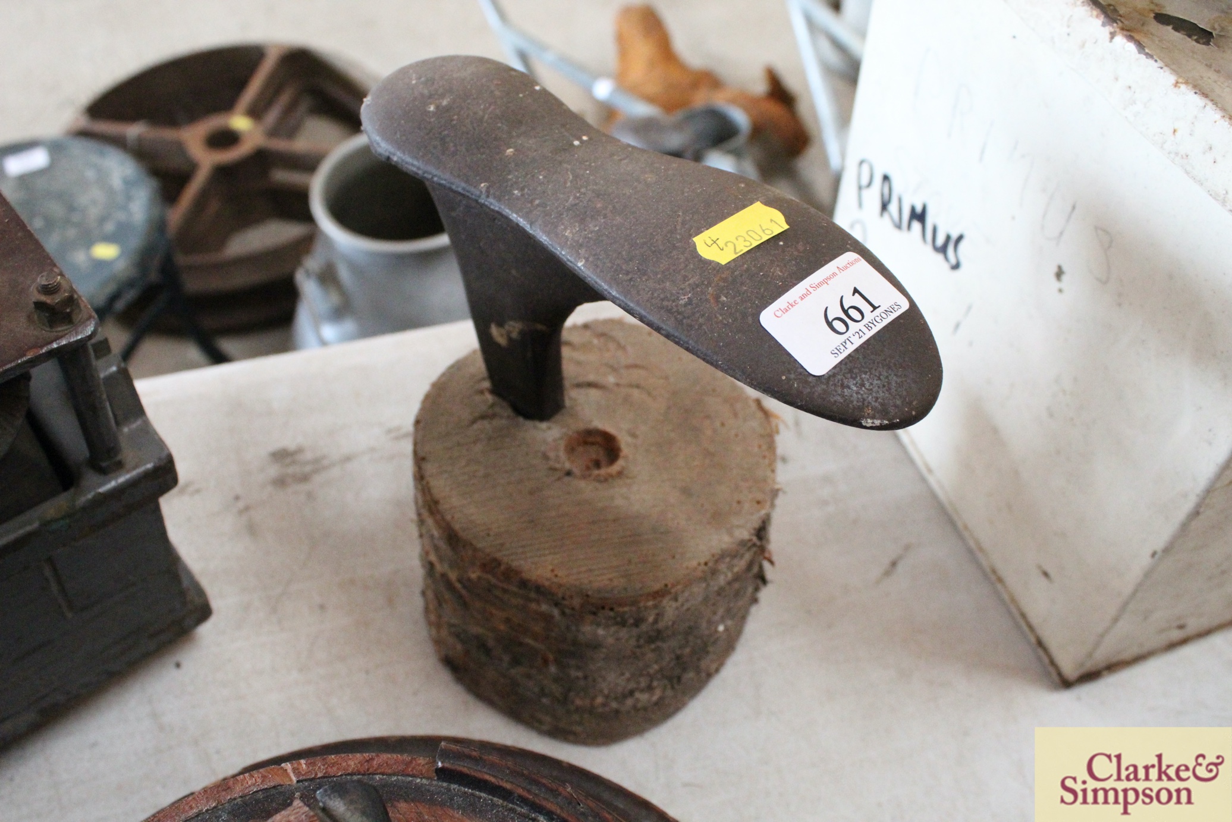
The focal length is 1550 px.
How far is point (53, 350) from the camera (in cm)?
56.4
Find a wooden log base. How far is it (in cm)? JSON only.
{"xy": [593, 532], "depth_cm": 63.7}
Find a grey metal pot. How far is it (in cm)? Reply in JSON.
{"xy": [372, 253], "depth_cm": 100.0}
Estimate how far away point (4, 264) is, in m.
0.589
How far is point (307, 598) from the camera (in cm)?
75.0
